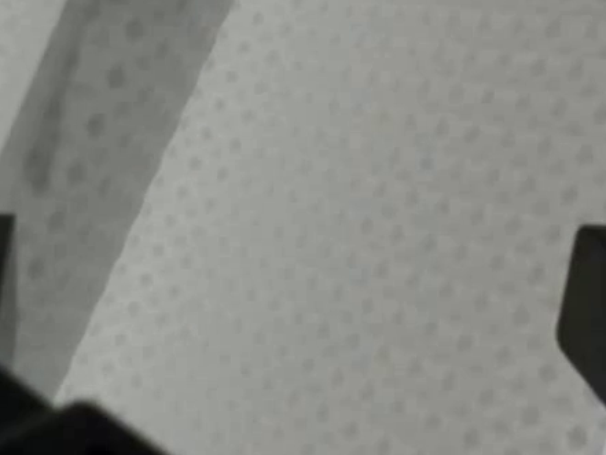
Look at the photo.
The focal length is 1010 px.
So how far away from us is the shower curtain seen at x=465, y=61 in this picture?
[1] 11.6 centimetres
[2] 51.3 centimetres
[3] 5.5 centimetres
[4] 24.4 centimetres
[4] 24.4 centimetres

How far is the spot at pixel x=234, y=452 from where the picture was taken?
[1] 44.1 centimetres
[2] 25.2 centimetres
[3] 77.2 centimetres
[2] 25.2 centimetres

Between the spot at pixel x=24, y=184 and the spot at pixel x=242, y=246, which is further from where the shot was taken?
[1] the spot at pixel x=242, y=246
[2] the spot at pixel x=24, y=184
[1] the spot at pixel x=242, y=246

Estimate the distance between the camera and the spot at pixel x=276, y=8.
[1] 53.6 centimetres
[2] 106.0 centimetres
[3] 27.1 centimetres
[4] 209.6 centimetres
[3] 27.1 centimetres

